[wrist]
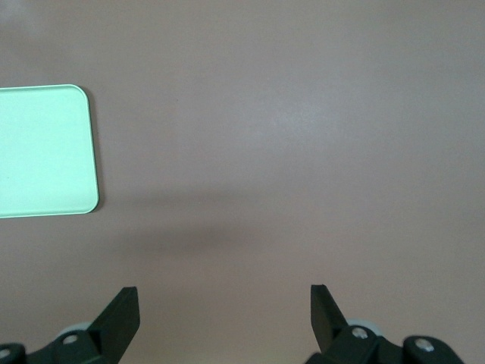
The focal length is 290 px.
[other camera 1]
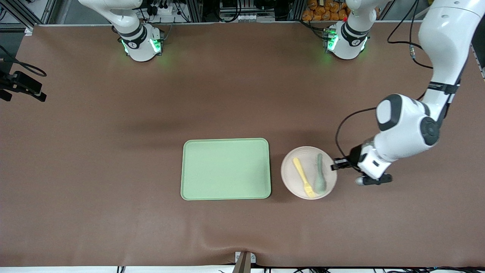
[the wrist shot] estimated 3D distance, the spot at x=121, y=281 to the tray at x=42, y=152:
319 mm
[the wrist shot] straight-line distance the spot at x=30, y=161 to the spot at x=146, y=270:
335 mm
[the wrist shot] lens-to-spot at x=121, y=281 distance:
640 mm
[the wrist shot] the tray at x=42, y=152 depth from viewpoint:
605 mm
